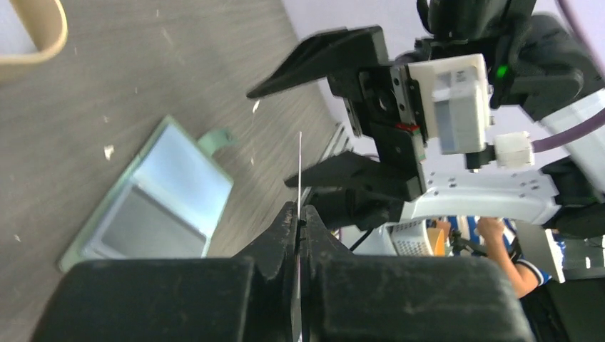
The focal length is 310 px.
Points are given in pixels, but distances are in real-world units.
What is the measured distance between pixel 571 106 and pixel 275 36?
1.456 ft

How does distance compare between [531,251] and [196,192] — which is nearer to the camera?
[196,192]

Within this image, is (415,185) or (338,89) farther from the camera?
(338,89)

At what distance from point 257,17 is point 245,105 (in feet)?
0.623

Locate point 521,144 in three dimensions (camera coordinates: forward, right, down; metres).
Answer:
(0.180, 0.129, -0.016)

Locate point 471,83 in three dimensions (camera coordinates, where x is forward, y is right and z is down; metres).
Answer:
(0.169, 0.094, -0.050)

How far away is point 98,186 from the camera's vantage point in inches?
8.93

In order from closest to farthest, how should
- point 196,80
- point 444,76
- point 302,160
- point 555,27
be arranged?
point 444,76 < point 555,27 < point 196,80 < point 302,160

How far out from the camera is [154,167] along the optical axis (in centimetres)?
26.5

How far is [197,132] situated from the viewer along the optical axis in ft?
1.082

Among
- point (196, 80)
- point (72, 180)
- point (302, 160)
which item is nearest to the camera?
point (72, 180)

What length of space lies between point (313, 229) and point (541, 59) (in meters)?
0.263

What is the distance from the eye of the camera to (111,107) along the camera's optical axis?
0.250 m

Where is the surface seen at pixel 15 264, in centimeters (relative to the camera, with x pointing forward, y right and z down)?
(17.7, -16.6, 5.3)

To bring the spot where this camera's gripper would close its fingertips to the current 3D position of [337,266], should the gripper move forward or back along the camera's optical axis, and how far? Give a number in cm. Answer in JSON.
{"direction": "back", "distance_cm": 11.6}

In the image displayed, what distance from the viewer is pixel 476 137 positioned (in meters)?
0.172

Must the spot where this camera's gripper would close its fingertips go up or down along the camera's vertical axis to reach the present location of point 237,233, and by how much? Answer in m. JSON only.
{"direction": "down", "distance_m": 0.050}

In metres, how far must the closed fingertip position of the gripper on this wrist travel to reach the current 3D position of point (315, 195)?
0.364

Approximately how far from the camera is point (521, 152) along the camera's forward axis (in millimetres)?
179

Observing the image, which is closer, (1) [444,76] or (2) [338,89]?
(1) [444,76]

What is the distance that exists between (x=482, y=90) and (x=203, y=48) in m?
0.317

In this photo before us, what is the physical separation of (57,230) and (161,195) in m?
0.080

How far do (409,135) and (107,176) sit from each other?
0.231 m

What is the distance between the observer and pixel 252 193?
387 mm

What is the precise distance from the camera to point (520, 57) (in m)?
0.256

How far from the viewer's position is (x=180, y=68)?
0.329m

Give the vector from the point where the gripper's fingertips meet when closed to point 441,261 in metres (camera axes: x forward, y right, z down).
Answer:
(-0.115, 0.018, -0.008)
